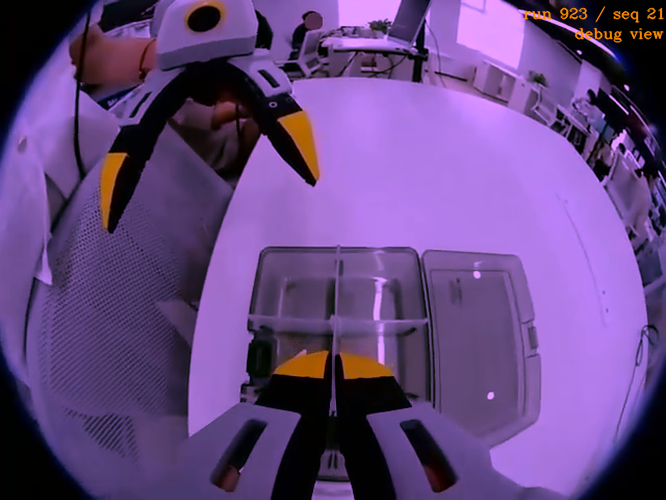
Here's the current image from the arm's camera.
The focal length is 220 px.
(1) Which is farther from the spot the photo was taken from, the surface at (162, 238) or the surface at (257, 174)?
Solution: The surface at (257, 174)
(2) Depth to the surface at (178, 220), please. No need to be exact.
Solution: 197 millimeters
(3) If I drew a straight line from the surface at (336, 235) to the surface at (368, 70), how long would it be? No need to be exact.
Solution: 3661 millimeters
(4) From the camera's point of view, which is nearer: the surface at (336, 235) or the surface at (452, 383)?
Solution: The surface at (452, 383)
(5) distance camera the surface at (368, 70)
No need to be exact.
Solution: 2478 millimeters
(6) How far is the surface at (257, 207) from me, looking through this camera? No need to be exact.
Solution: 241 millimeters
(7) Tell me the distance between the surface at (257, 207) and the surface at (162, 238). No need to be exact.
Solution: 116 millimeters
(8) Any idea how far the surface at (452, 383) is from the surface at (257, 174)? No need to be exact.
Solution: 313 millimeters
